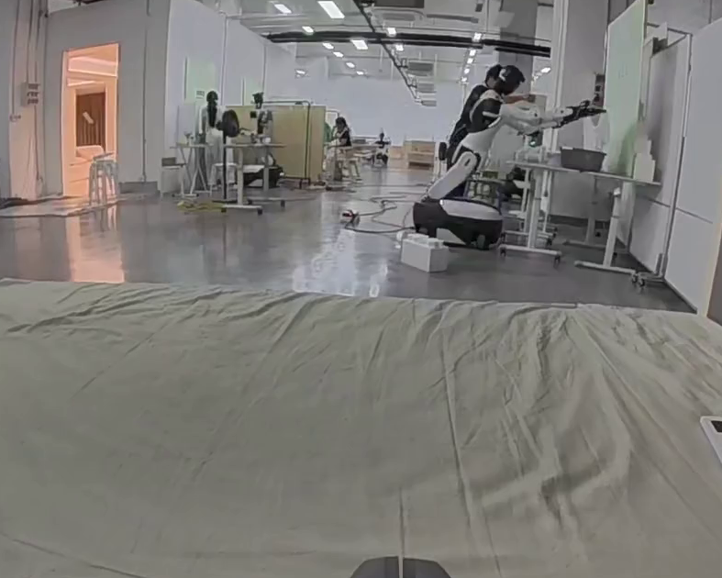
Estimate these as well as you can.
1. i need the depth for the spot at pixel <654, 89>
355.4 cm.
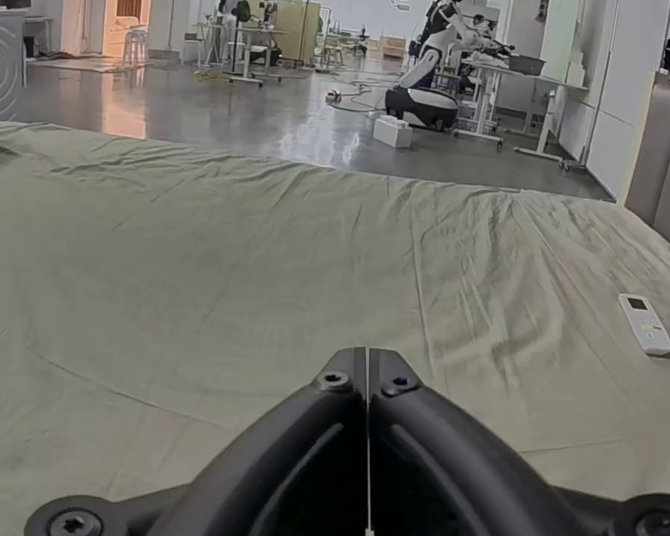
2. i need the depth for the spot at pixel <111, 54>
606.8 cm.
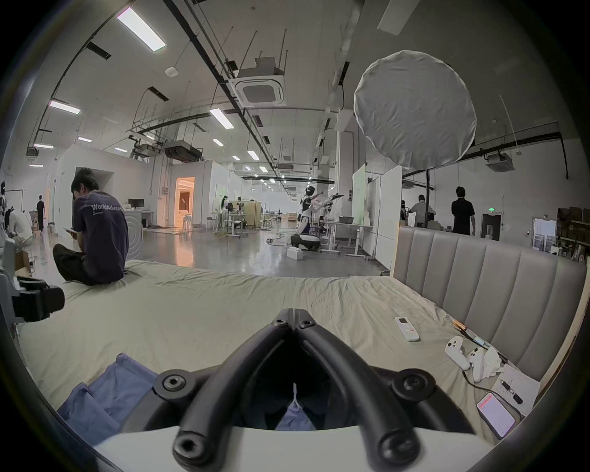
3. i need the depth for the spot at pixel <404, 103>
72.8 cm.
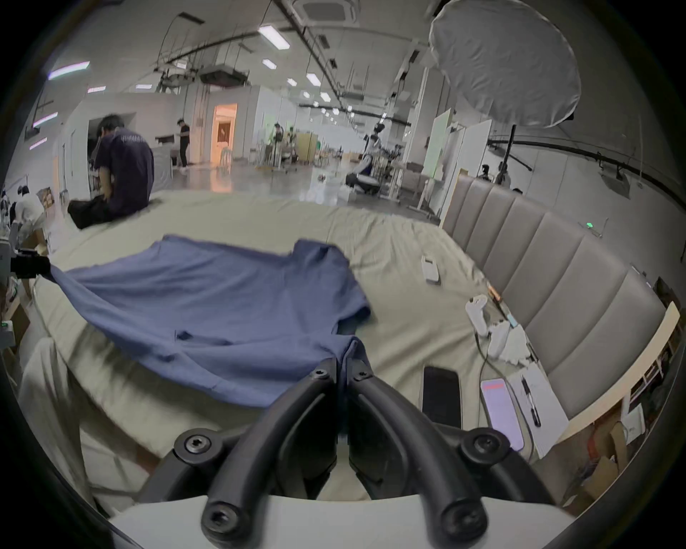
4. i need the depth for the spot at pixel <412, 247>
75.5 cm.
